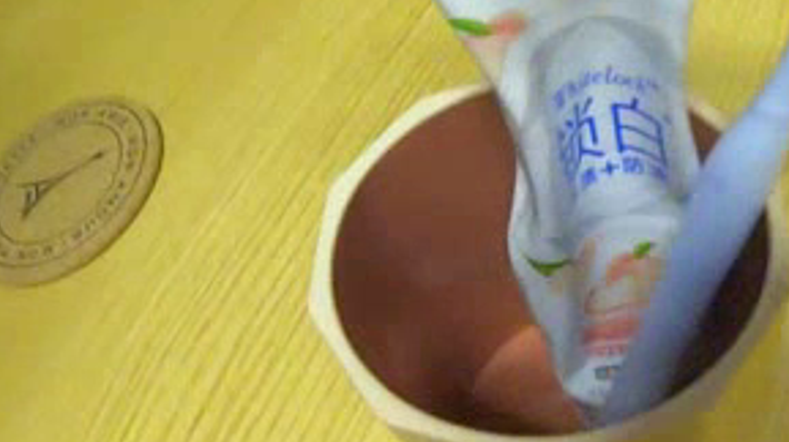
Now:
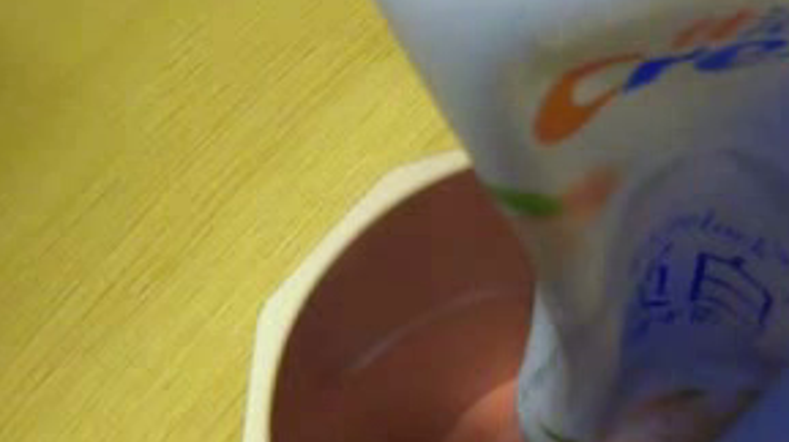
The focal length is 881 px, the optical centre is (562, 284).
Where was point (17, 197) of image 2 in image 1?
out of view
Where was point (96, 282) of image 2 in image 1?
out of view
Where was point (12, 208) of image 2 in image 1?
out of view
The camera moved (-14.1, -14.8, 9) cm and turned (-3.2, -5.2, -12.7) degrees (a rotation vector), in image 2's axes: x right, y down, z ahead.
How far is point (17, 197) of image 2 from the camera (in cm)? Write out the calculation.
In image 1: out of view, so can't triangulate
Depth ≈ 28.6 cm
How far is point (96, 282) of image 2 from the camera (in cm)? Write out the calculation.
In image 1: out of view, so can't triangulate
Depth ≈ 26.1 cm
